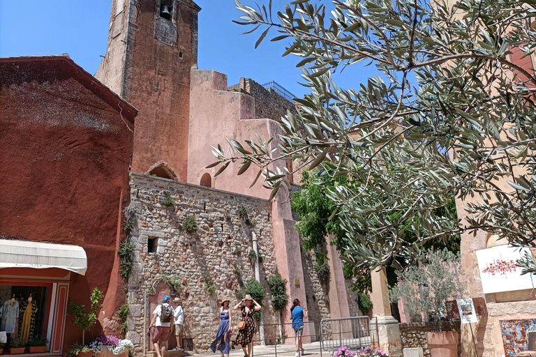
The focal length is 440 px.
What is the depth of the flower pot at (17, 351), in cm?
1025.8
